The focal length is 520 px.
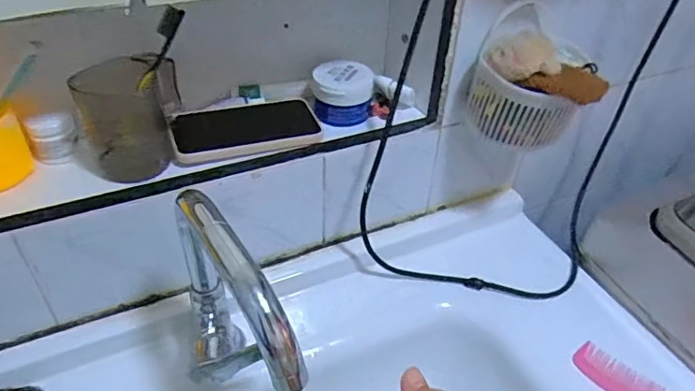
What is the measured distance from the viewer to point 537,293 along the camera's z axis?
2.074 feet

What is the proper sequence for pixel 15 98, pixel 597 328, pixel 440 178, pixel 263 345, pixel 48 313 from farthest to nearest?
pixel 440 178, pixel 597 328, pixel 48 313, pixel 15 98, pixel 263 345

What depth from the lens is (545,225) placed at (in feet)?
2.780

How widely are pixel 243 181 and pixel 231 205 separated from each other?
0.029 metres

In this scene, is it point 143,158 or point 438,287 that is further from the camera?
point 438,287

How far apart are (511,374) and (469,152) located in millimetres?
267

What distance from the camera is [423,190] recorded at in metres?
0.675

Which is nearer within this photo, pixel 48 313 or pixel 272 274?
pixel 48 313

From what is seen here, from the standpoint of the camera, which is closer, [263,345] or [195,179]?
[263,345]

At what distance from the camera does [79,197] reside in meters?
0.484

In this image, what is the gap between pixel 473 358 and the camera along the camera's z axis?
1.976 ft

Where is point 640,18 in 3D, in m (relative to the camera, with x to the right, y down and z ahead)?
(0.359, -0.218, 0.641)

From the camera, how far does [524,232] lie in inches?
27.54

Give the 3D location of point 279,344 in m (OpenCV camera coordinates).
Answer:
(-0.042, 0.093, 0.326)

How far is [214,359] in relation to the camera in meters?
0.471

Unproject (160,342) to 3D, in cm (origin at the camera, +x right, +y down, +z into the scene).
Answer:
(-20.2, 15.9, 56.4)

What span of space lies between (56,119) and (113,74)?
0.267ft

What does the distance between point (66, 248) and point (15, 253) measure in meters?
0.043

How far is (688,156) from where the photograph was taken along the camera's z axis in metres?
0.751

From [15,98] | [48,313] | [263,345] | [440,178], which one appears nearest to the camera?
[263,345]

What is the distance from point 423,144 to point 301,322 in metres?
0.257

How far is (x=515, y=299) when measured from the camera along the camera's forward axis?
627 mm

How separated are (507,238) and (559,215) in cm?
20.0
